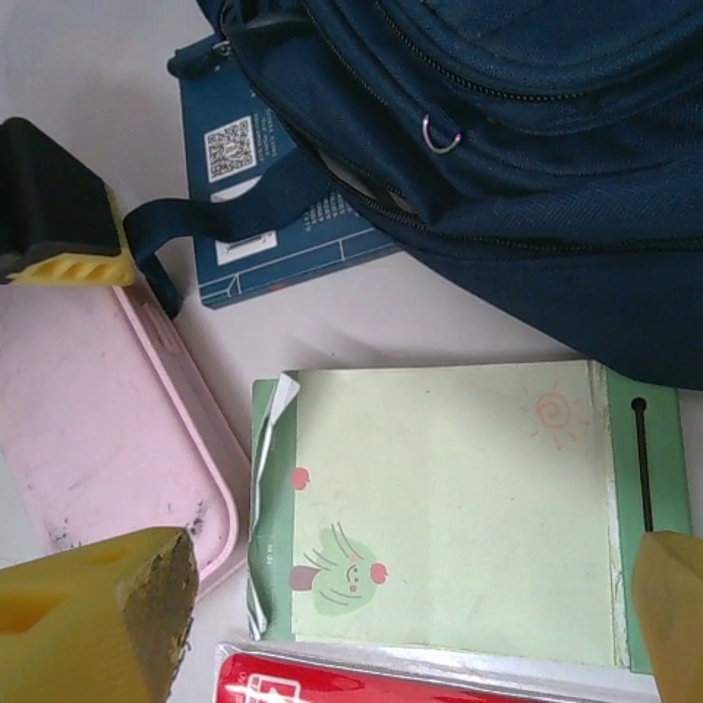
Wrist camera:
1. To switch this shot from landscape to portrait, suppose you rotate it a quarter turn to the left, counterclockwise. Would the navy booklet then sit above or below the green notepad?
below
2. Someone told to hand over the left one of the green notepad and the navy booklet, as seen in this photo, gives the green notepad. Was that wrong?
yes
